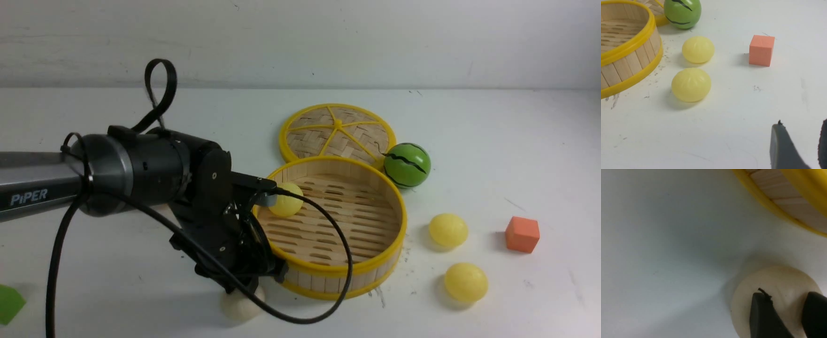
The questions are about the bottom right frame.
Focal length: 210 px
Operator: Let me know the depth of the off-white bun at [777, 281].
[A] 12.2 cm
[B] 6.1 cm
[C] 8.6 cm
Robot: [A]
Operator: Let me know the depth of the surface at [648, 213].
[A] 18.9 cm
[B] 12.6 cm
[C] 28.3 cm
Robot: [B]
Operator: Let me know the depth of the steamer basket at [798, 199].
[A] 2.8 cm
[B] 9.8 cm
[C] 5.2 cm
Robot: [B]
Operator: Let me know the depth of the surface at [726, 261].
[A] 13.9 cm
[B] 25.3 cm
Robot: [A]
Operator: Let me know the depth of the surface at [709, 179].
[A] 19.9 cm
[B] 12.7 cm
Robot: [B]
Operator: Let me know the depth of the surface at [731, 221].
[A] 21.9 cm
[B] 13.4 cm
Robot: [B]
